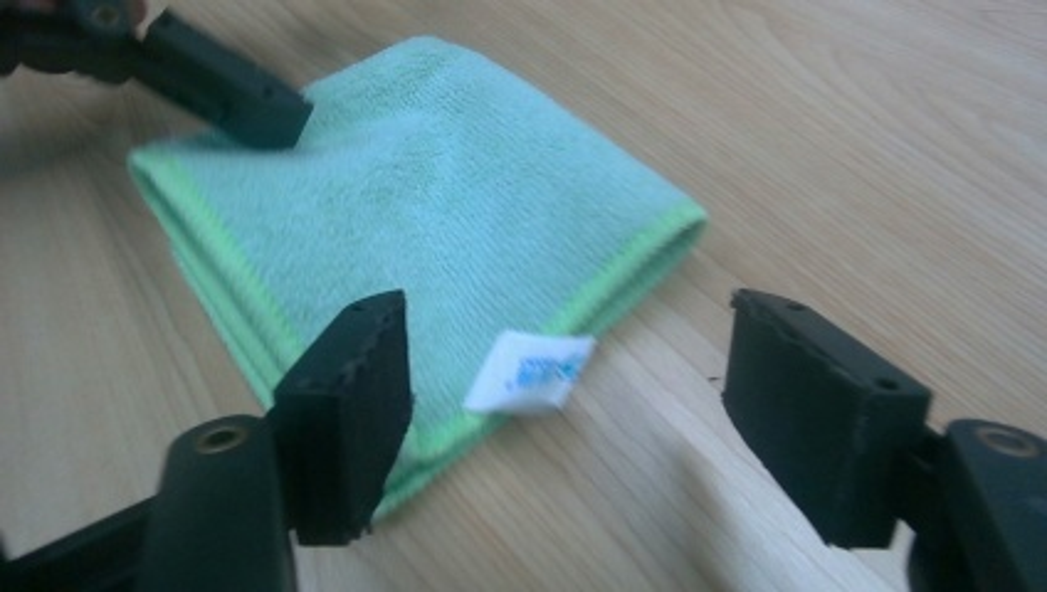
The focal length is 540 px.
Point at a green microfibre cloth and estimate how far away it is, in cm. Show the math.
Location: (448, 196)
Edge pixels: (236, 357), (540, 93)
Size in the image = sqrt((540 - 236)**2 + (357 - 93)**2) = 403 px
Physical size ~ 12.2 cm
Depth = focal length * physical size / size in the image = 540 * 12.2 / 403 = 16.3 cm
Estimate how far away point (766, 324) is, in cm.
8.7
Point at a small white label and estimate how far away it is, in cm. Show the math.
Location: (529, 376)
Edge pixels: (526, 413), (532, 337)
Size in the image = sqrt((532 - 526)**2 + (413 - 337)**2) = 76 px
Physical size ~ 2.0 cm
Depth = focal length * physical size / size in the image = 540 * 2.0 / 76 = 14.2 cm
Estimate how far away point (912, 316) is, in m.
0.143
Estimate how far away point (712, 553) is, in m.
0.122
